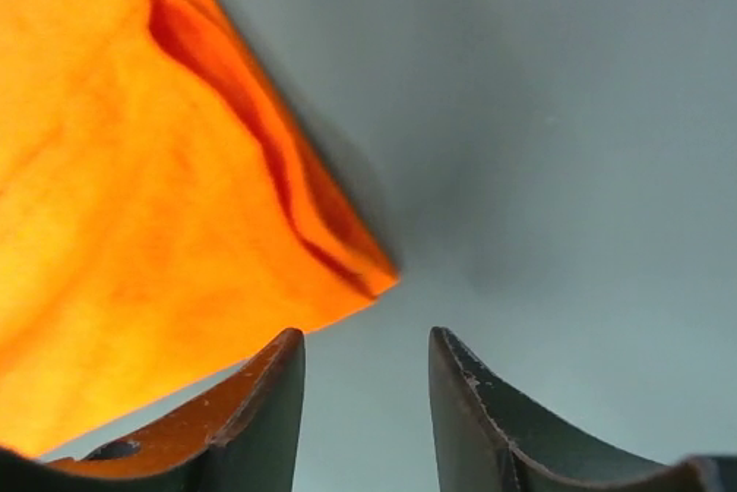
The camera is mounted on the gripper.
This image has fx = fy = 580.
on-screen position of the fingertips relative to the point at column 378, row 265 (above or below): below
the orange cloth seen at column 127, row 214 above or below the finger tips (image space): above
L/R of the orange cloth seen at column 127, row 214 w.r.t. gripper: left
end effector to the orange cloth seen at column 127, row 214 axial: 0.045 meters
